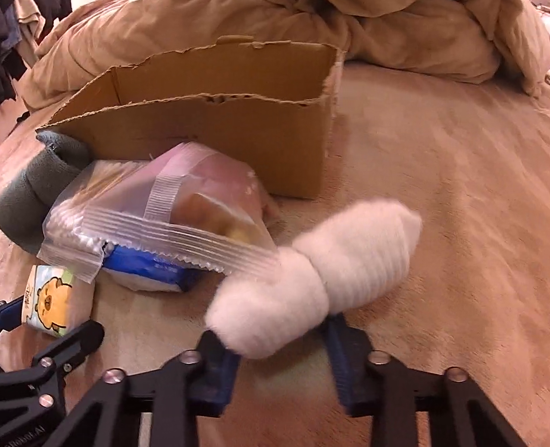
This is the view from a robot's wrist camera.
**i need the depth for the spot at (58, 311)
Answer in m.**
0.111

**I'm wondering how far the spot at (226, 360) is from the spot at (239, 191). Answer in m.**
0.066

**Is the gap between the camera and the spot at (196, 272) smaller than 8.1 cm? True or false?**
False

